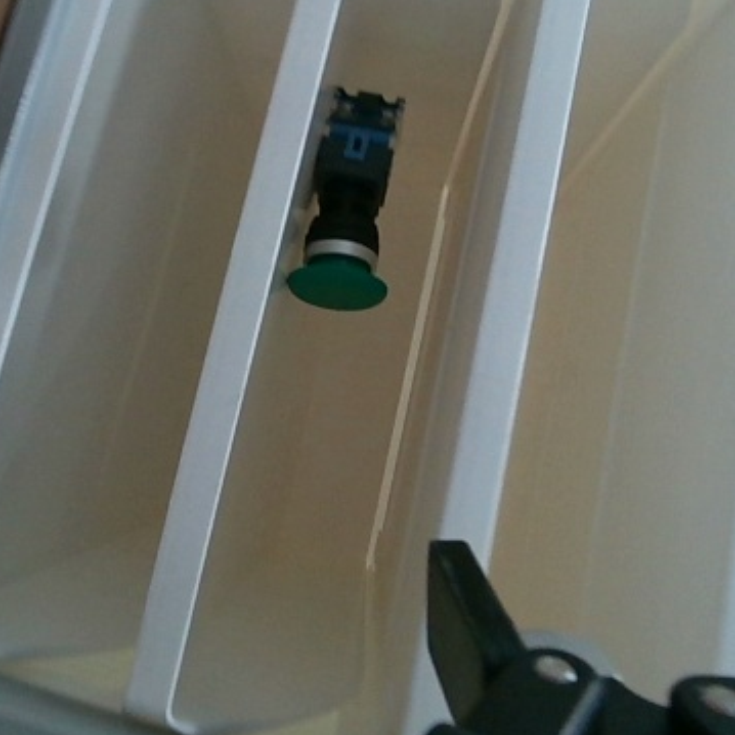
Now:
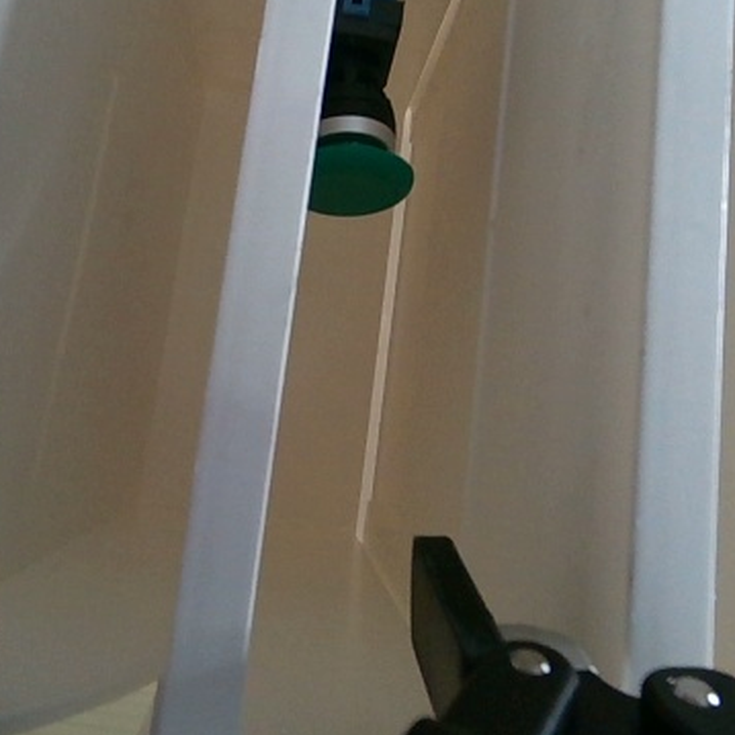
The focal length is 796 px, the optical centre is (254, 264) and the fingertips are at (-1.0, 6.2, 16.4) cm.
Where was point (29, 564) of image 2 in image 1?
[86, 549]
